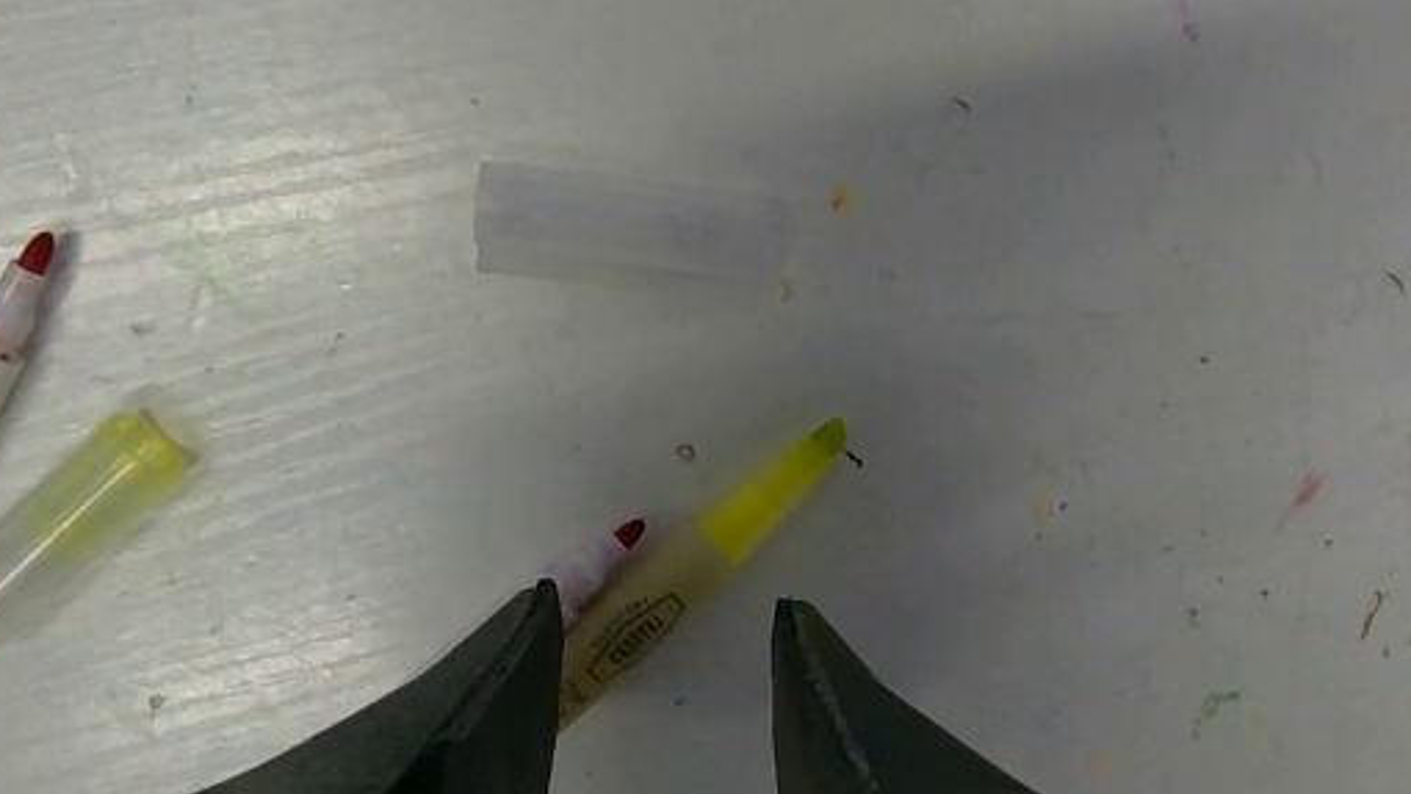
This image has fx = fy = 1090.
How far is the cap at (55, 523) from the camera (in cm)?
14.5
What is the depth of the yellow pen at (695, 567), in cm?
16.7
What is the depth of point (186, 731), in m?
0.163
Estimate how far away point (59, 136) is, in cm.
14.3
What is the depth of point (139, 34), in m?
0.141
